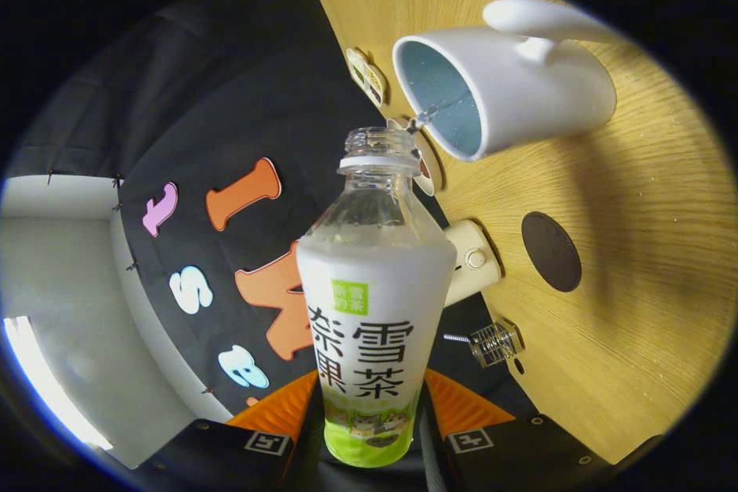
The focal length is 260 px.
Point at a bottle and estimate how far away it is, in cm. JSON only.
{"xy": [376, 251], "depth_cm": 7.5}
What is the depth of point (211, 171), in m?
0.73
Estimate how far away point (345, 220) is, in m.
0.08
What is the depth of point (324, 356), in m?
0.10
